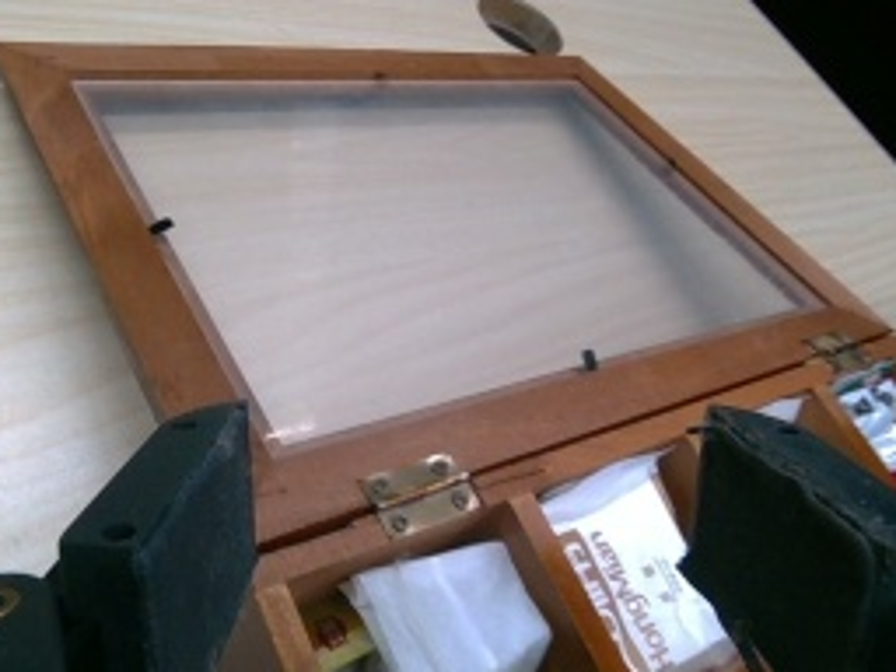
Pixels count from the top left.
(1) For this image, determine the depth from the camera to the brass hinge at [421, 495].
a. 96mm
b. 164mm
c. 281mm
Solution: b
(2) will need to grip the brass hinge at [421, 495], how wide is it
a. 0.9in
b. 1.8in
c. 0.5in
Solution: c
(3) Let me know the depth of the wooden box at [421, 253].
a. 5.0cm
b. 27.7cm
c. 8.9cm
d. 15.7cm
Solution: b
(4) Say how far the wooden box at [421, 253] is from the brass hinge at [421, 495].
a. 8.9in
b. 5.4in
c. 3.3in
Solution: b
